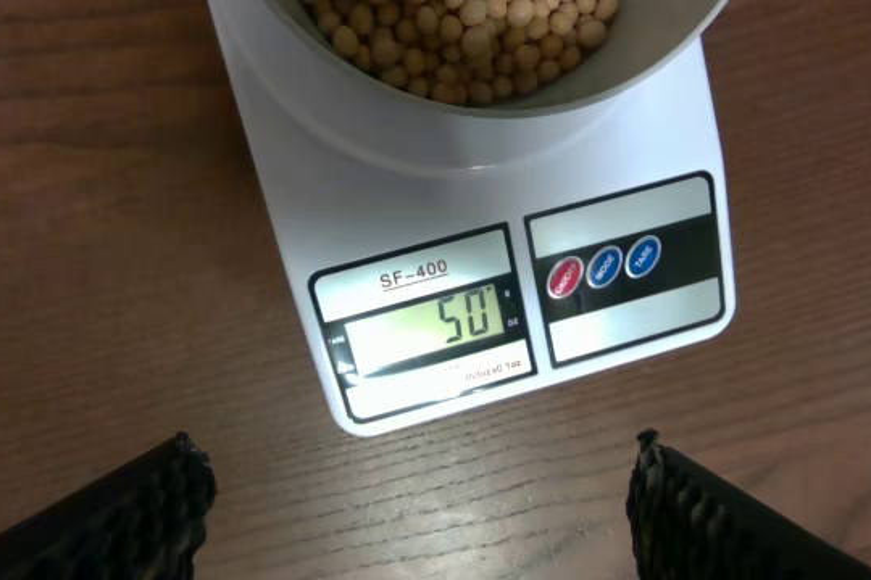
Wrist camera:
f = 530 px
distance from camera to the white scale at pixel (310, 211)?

16.5 cm.

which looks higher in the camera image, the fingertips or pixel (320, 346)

Pixel (320, 346).

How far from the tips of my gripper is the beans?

10.6 cm.

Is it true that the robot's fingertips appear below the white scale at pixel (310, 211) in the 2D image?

Yes.

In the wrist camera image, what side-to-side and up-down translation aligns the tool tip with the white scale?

3.6 cm left, 2.2 cm up.

